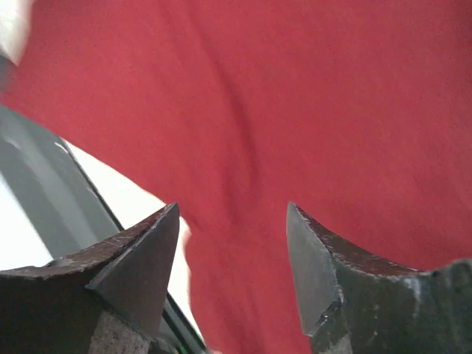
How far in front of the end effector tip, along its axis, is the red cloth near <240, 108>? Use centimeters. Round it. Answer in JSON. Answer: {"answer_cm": 16}
